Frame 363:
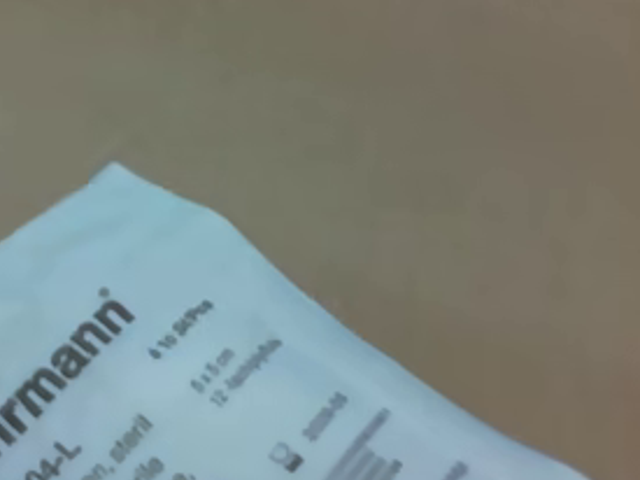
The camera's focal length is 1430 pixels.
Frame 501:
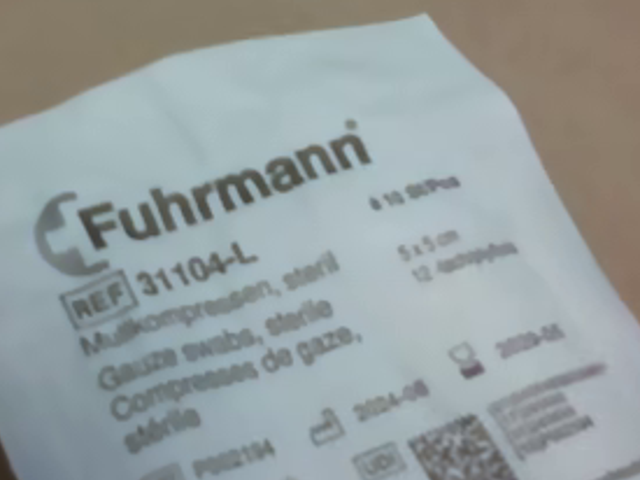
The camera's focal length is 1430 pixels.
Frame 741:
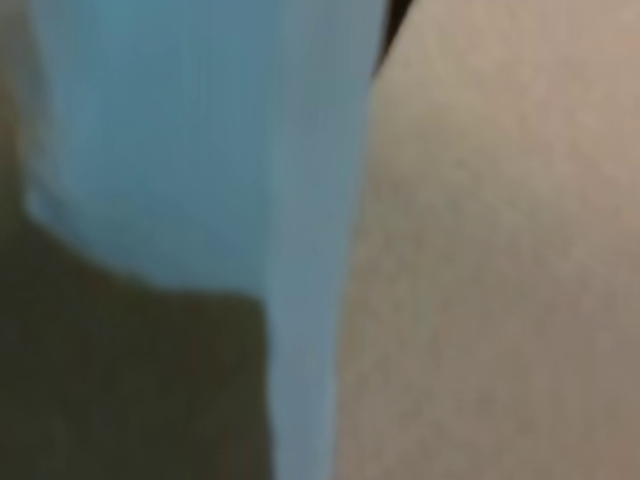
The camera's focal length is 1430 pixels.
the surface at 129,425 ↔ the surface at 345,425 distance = 1.7 cm
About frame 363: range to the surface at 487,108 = 26.4 cm
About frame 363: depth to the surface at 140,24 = 26.1 cm
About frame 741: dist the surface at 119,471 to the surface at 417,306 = 2.9 cm
